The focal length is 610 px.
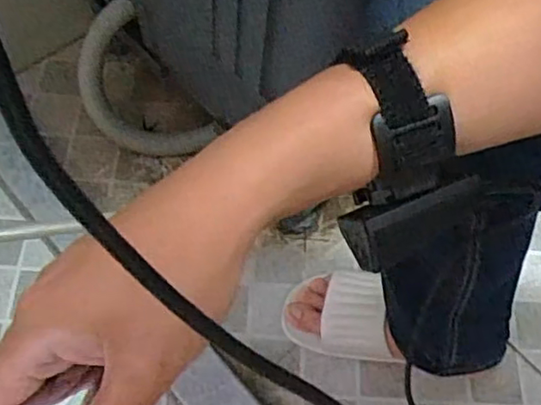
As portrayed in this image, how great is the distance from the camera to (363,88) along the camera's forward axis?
0.825ft

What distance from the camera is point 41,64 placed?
0.978 metres

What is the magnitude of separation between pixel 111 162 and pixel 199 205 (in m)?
0.697

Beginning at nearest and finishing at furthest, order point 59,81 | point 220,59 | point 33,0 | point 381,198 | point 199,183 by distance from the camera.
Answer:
point 199,183 → point 381,198 → point 220,59 → point 33,0 → point 59,81

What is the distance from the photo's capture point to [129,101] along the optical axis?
974 mm

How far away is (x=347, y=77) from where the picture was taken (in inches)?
10.12

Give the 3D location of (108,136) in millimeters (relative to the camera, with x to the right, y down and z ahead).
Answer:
(-236, -97, 887)

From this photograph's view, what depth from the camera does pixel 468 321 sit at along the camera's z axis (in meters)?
0.613

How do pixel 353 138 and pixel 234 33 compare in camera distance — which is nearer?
pixel 353 138

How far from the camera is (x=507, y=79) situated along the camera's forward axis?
0.260 meters

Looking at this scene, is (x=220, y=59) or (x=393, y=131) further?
(x=220, y=59)

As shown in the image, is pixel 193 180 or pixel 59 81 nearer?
pixel 193 180

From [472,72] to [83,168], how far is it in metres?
0.747

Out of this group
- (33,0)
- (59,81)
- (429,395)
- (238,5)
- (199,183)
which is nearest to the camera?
(199,183)

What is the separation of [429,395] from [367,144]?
1.999ft

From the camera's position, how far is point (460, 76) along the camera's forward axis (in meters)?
0.257

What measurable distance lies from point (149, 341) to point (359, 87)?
132mm

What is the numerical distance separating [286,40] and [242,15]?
0.073 meters

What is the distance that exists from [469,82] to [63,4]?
79.4 cm

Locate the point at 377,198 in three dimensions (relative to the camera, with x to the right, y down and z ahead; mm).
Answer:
(51, -2, 289)

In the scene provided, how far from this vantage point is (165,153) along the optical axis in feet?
2.967

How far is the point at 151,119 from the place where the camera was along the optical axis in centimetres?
97.5

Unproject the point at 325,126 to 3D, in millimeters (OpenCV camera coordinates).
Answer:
(22, -31, 246)
